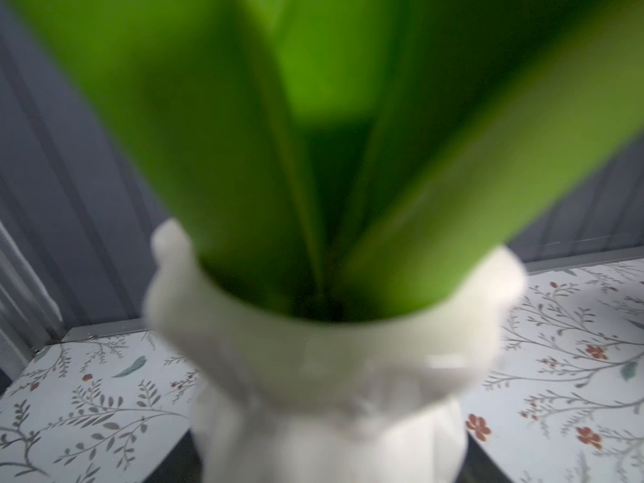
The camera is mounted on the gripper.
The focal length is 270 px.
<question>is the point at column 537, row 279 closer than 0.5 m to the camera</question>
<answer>Yes.</answer>
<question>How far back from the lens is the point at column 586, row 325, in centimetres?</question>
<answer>26.9 cm.</answer>
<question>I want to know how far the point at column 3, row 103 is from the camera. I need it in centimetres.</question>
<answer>22.9 cm.</answer>
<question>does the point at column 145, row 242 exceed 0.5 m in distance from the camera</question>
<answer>No.</answer>
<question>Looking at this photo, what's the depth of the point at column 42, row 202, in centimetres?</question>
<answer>26.8 cm.</answer>
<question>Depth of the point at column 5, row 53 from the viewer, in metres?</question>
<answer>0.215 m.</answer>
